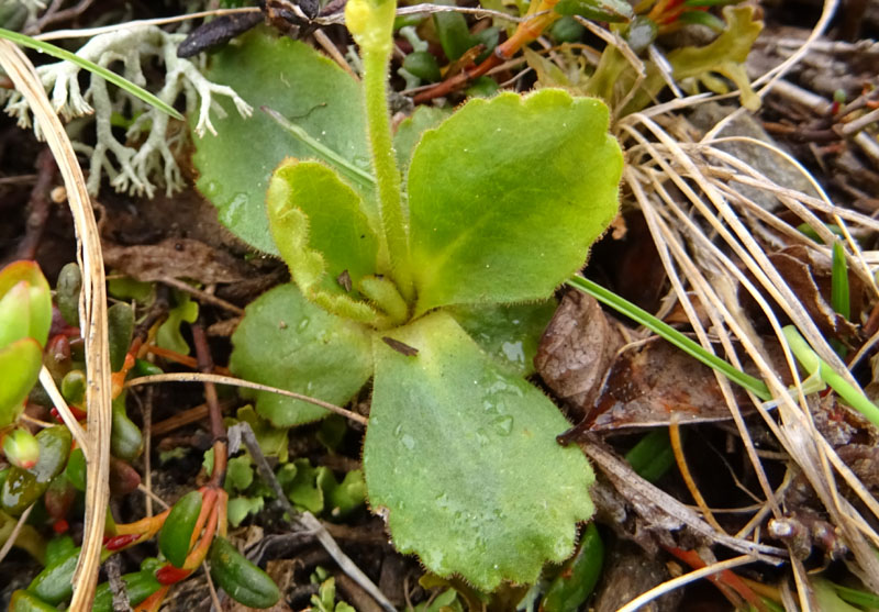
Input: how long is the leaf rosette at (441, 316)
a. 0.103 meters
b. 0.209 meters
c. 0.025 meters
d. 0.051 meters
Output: d. 0.051 meters
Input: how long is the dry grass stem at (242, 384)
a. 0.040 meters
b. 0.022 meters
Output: b. 0.022 meters
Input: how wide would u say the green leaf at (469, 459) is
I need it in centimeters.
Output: 1.8 centimeters
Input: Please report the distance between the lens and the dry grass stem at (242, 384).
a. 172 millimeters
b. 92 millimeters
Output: b. 92 millimeters
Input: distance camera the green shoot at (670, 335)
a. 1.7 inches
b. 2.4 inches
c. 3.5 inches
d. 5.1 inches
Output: c. 3.5 inches
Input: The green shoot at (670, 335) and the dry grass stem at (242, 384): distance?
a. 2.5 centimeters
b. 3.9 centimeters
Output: b. 3.9 centimeters
